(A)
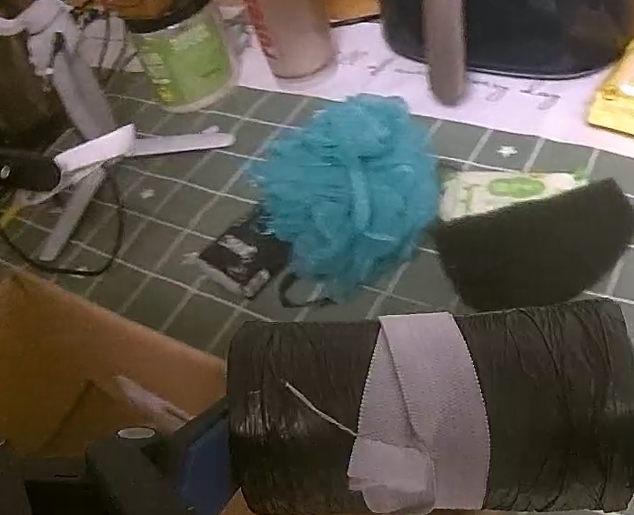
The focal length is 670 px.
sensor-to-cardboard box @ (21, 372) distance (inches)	13.3
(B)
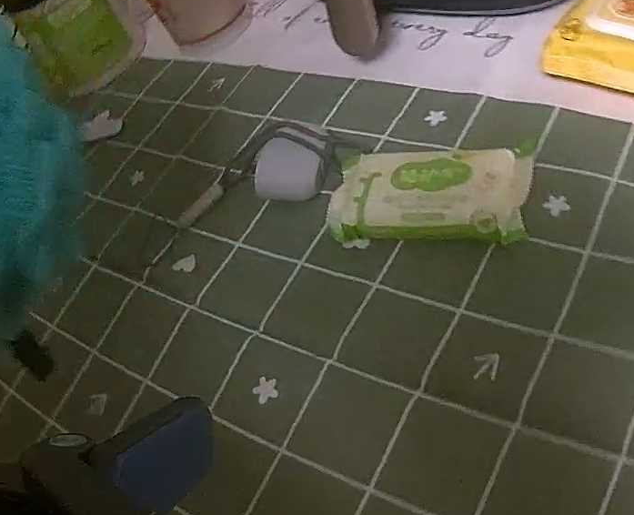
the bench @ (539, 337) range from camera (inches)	11.8
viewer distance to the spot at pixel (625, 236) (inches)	12.4
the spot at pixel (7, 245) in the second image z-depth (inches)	9.0
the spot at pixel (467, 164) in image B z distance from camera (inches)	13.8
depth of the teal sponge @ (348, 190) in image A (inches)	17.3
